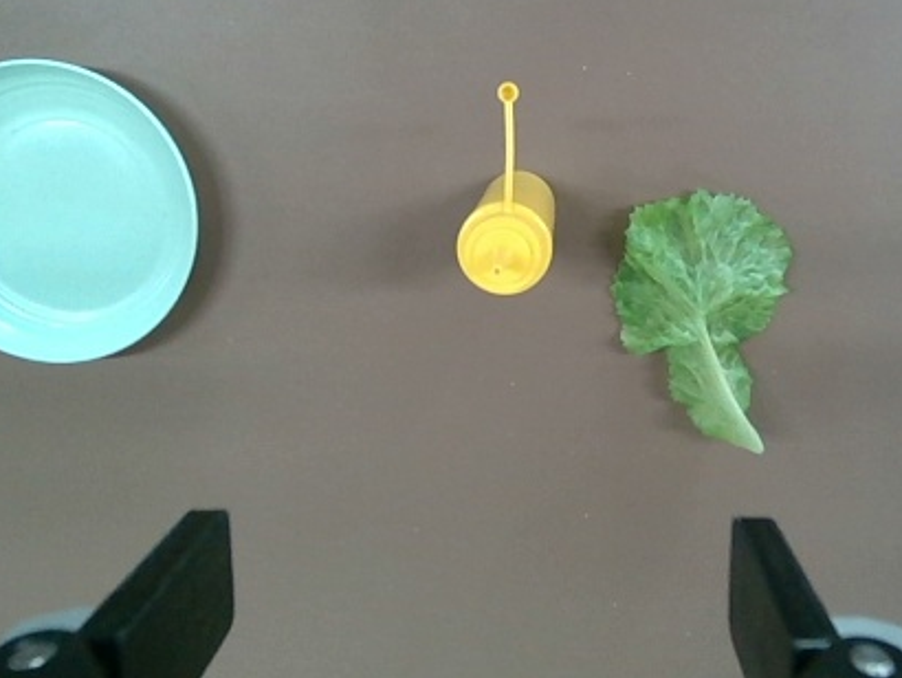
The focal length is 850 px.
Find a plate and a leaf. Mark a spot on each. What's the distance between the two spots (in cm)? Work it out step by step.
Plate: pixel (42, 188), depth ≈ 56.3 cm
Leaf: pixel (698, 287), depth ≈ 54.9 cm
Offset across the image ≈ 43.8 cm
Depth offset = 56.3 - 54.9 = 1.4 cm
Straight-line distance = sqrt(offset across the image^2 + depth offset^2) = sqrt(43.8^2 + 1.4^2) = 43.8 cm
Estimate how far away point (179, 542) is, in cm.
13.5
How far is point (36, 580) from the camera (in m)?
0.619
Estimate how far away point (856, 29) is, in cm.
53.8
